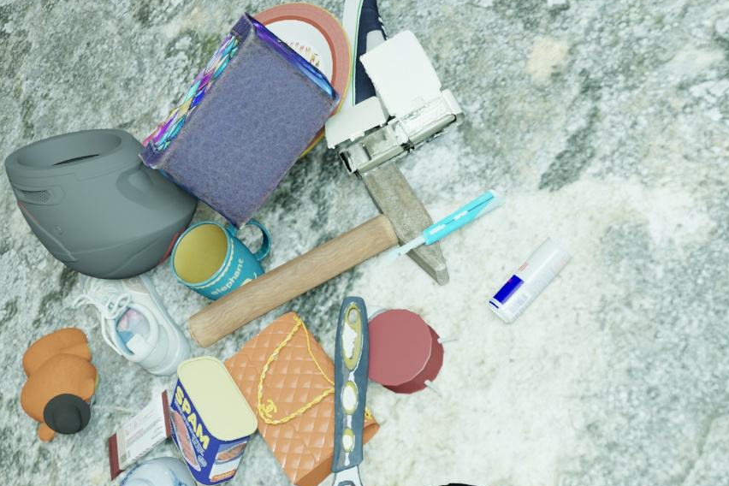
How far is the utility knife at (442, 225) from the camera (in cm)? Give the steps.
Opposite edges: (391, 258), (501, 193)
Actual size across the view ≈ 13.7 cm
Size in pixels = √((501 - 391)² + (258 - 193)²) = 128 px
Focal length ≈ 790 px
Distance from the camera = focal length × actual size / size in pixels = 790 × 13.7 / 128 = 84.6 cm
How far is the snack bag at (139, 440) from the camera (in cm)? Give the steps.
Opposite edges: (166, 390), (111, 478)
Actual size across the view ≈ 12.5 cm
Size in pixels = √((166 - 111)² + (478 - 390)²) = 104 px
Distance from the camera = focal length × actual size / size in pixels = 790 × 12.5 / 104 = 95.0 cm
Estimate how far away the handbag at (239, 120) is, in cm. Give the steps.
Opposite edges: (296, 51), (187, 192)
Actual size across the view ≈ 19.6 cm
Size in pixels = √((296 - 187)² + (192 - 51)²) = 178 px
Distance from the camera = focal length × actual size / size in pixels = 790 × 19.6 / 178 = 87.0 cm
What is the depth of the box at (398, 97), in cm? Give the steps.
Opposite edges: (325, 141), (435, 71)
Actual size across the view ≈ 14.1 cm
Size in pixels = √((435 - 325)² + (141 - 71)²) = 130 px
Distance from the camera = focal length × actual size / size in pixels = 790 × 14.1 / 130 = 85.7 cm
